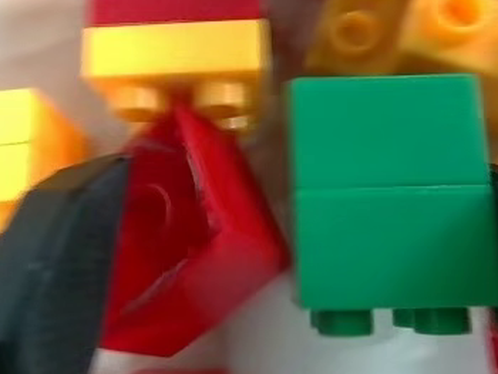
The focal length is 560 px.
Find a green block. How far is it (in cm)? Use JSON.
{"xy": [364, 132], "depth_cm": 9.3}
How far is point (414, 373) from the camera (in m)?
0.110
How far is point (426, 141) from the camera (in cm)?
9.1
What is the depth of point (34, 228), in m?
0.070
